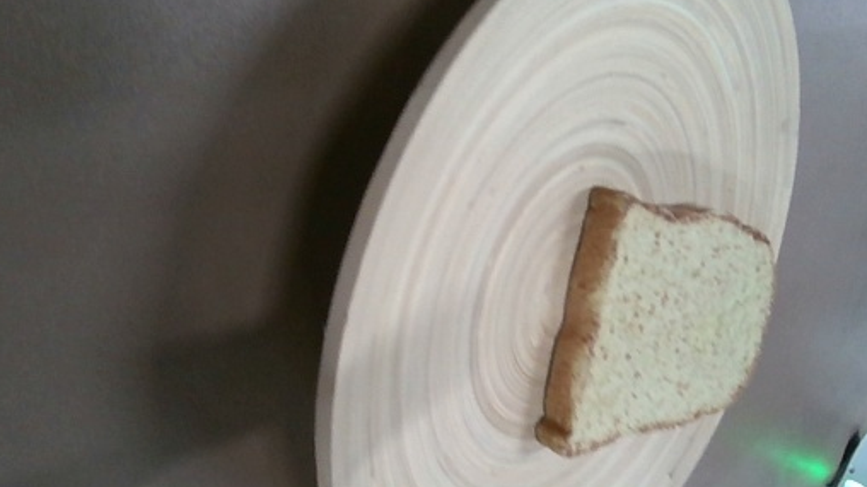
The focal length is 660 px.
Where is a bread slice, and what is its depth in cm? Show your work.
Pixel: (669, 291)
Endpoints: (637, 433), (690, 205)
Apparent size = √((690 - 637)² + (433 - 205)²) = 234 px
Physical size ≈ 11.1 cm
Distance = focal length · physical size / apparent size = 660 · 11.1 / 234 = 31.3 cm
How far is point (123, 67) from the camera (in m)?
0.151
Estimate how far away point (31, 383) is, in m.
0.158
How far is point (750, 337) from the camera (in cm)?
35.7
